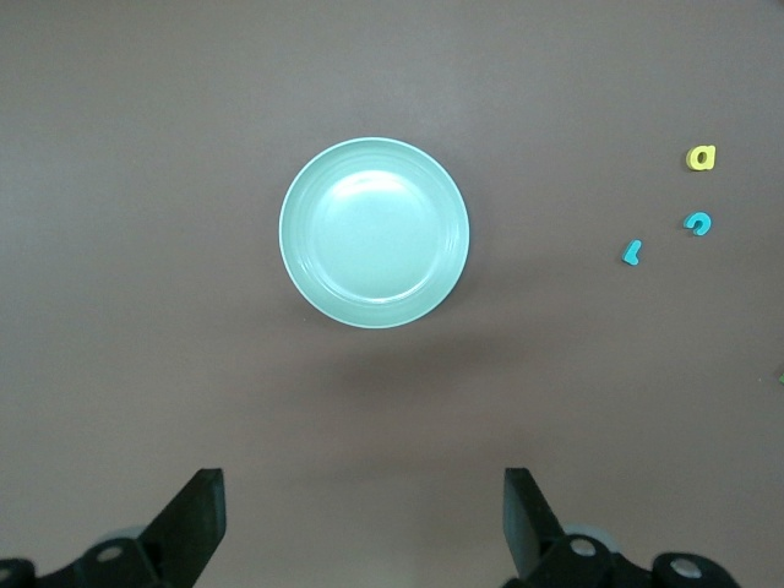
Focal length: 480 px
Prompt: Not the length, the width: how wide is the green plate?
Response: approximately 19.8cm

